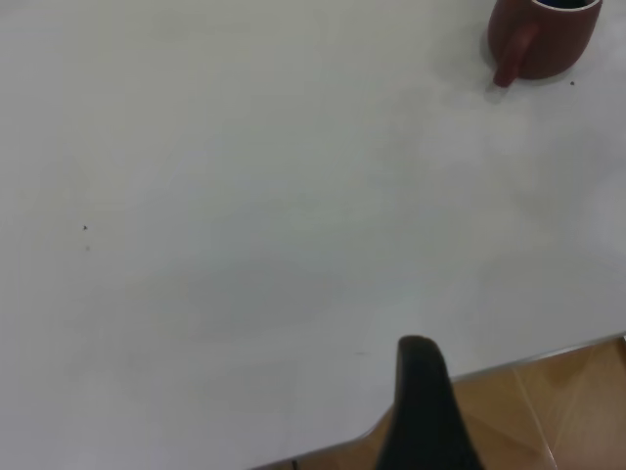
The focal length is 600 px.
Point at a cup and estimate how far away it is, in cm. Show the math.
Position in the image: (542, 40)
Endpoints: (487, 44), (587, 44)
Size in pixels = 587 - 487 = 100 px
Physical size: about 9.1 cm
Depth = focal length * physical size / size in pixels = 600 * 9.1 / 100 = 54.6 cm
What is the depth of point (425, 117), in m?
0.584
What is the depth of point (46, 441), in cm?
45.9
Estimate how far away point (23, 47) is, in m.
0.633
